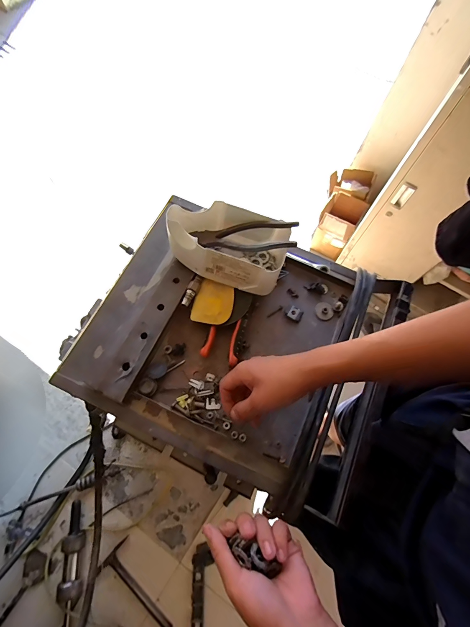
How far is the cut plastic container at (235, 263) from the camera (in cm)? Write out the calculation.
Edges: (165, 222), (284, 262)
Real size ≈ 18.8 cm
Size in pixels = √((284 - 165)² + (262 - 222)²) = 126 px
Focal length ≈ 310 px
Depth = focal length × real size / size in pixels = 310 × 18.8 / 126 = 46.3 cm
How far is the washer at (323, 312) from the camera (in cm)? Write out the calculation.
Edges: (314, 311), (334, 311)
Real size ≈ 3.2 cm
Size in pixels = 334 - 314 = 20 px
Depth = focal length × real size / size in pixels = 310 × 3.2 / 20 = 49.6 cm
